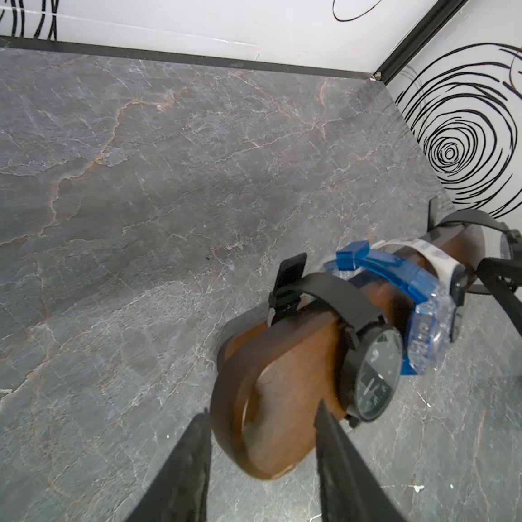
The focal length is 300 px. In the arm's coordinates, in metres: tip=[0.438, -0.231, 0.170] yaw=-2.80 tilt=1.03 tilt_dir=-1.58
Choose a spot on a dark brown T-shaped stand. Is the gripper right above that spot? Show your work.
Dark brown T-shaped stand: pixel (278, 366)
Spot straight below the gripper: (244, 424)
Error right in the picture ≈ 0.011 m
Error up in the picture ≈ 0.018 m
Picture right, in the arm's axes = (cos(yaw), sin(yaw)) = (cos(-2.80), sin(-2.80)) = (-0.942, -0.335)
Picture up, in the arm's axes = (-sin(yaw), cos(yaw)) = (0.335, -0.942)
Move = error right · picture right + error up · picture up = 0.011 · (-0.942, -0.335) + 0.018 · (0.335, -0.942) = (-0.004, -0.021) m
Goal = tip + move = (0.438, -0.231) + (-0.004, -0.021) = (0.434, -0.252) m
Length of the move = √((-0.004)² + (-0.021)²) = 0.021 m
Lined up (within 0.02 m)? 0.021 ≥ 0.02, so no
